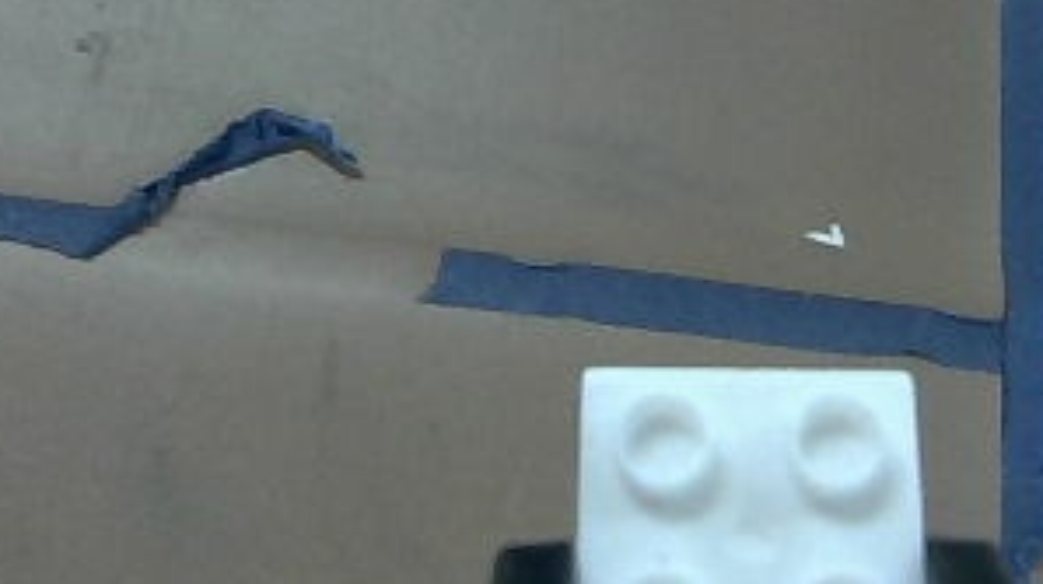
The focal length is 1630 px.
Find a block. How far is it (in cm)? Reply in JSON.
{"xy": [747, 547], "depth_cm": 14.7}
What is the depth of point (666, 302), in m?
0.280
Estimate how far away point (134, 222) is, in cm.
27.9
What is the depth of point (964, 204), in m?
0.291
